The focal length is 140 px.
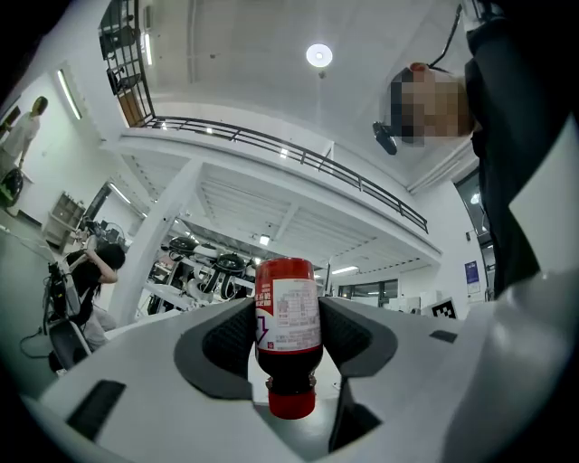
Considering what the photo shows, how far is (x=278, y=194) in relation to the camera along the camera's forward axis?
6.179ft

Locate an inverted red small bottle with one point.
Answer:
(288, 321)

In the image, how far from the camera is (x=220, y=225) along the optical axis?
3.989 metres

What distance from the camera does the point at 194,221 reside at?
4.453 ft

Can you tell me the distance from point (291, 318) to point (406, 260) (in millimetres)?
4580

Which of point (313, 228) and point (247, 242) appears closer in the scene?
point (247, 242)

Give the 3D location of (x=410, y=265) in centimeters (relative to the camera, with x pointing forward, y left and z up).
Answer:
(302.0, -350.6, -96.0)

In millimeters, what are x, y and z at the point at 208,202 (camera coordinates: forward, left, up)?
(2945, 1816, 692)

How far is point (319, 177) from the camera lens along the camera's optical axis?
1.785m

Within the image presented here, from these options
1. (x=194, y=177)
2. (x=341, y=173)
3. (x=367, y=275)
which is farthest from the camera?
(x=367, y=275)

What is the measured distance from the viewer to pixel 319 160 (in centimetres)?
250.7

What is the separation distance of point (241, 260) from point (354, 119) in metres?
3.690

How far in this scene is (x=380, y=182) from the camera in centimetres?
310.1

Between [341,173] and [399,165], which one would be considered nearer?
[341,173]

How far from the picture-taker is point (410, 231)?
6.754 ft

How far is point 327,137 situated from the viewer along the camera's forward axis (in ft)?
9.868

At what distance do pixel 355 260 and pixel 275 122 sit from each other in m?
4.541

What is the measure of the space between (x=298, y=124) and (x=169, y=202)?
3.312 metres
